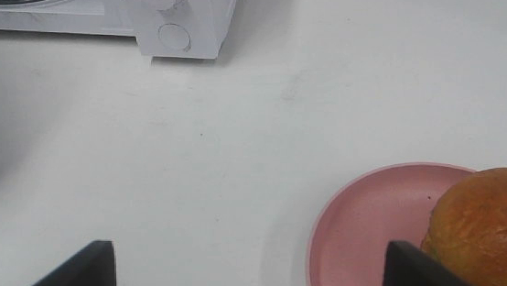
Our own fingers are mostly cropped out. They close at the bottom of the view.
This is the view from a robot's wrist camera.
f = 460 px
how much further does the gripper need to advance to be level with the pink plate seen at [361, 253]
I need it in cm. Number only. 20.9
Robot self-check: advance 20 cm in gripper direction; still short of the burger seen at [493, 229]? No
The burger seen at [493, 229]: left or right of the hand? right
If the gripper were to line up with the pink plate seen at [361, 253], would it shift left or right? right
